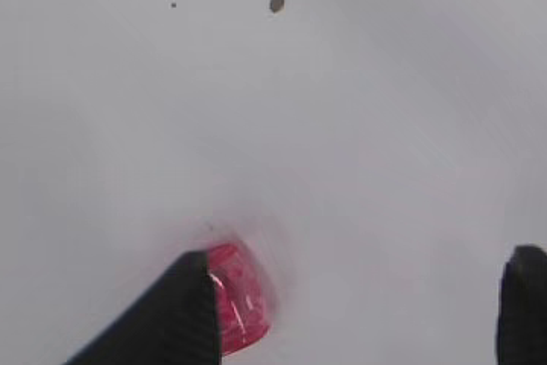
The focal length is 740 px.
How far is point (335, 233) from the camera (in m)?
0.286
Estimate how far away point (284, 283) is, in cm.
28.8
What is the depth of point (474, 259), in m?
0.287
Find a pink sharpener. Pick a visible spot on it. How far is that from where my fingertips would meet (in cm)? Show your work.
Where the fingertips would meet: at (355, 270), depth ≈ 12.1 cm
Pink sharpener: at (239, 300), depth ≈ 27.5 cm
Ahead = object depth - fingertip depth = 27.5 - 12.1 = 15.4 cm
Right of the fingertips ≈ -4.4 cm
Down from the fingertips ≈ 4.3 cm
Distance = √(ahead² + right² + down²) = √(15.4² + (-4.4)² + 4.3²) = 16.6 cm
